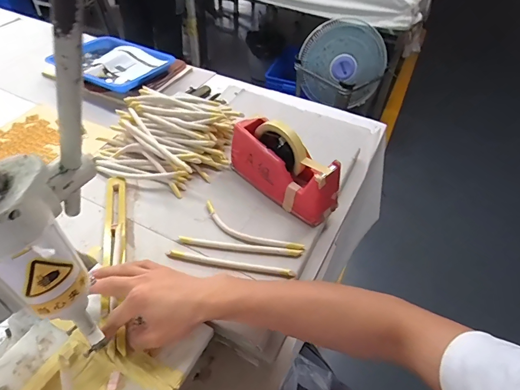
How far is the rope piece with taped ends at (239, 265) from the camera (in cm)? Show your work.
Edges: (165, 253), (296, 275)
Actual size ~ 19.3 cm
Size in the image = sqrt((296 - 165)**2 + (275 - 253)**2) = 133 px
Focal length ~ 350 px
Depth = focal length * actual size / size in the image = 350 * 19.3 / 133 = 50.8 cm
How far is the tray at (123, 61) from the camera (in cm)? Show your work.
Edges: (81, 46), (165, 73)
Actual size ~ 24.1 cm
Size in the image = sqrt((165 - 81)**2 + (73 - 46)**2) = 88 px
Depth = focal length * actual size / size in the image = 350 * 24.1 / 88 = 95.9 cm
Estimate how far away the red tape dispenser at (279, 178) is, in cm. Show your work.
Edges: (233, 132), (337, 203)
Actual size ~ 21.2 cm
Size in the image = sqrt((337 - 233)**2 + (203 - 132)**2) = 126 px
Depth = focal length * actual size / size in the image = 350 * 21.2 / 126 = 58.9 cm
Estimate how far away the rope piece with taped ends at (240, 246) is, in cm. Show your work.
Edges: (177, 240), (301, 254)
Actual size ~ 18.9 cm
Size in the image = sqrt((301 - 177)**2 + (254 - 240)**2) = 125 px
Depth = focal length * actual size / size in the image = 350 * 18.9 / 125 = 52.9 cm
